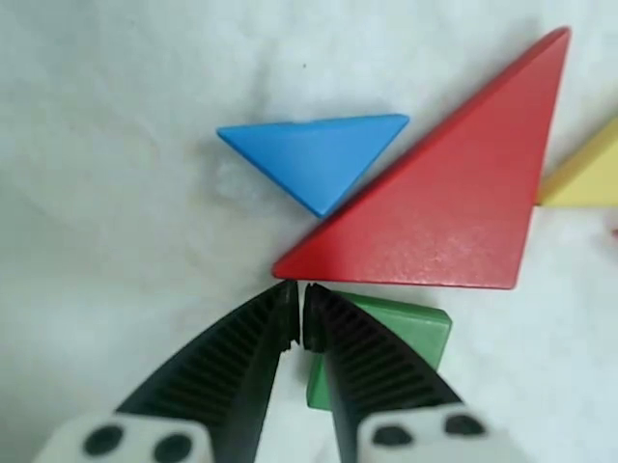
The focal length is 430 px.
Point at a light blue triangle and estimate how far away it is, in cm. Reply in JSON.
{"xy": [314, 155], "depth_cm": 10.9}
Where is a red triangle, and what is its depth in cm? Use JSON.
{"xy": [444, 206], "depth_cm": 11.8}
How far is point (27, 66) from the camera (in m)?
0.106
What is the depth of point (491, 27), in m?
0.113
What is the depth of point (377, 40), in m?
0.112
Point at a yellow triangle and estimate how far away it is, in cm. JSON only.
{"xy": [584, 174], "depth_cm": 11.9}
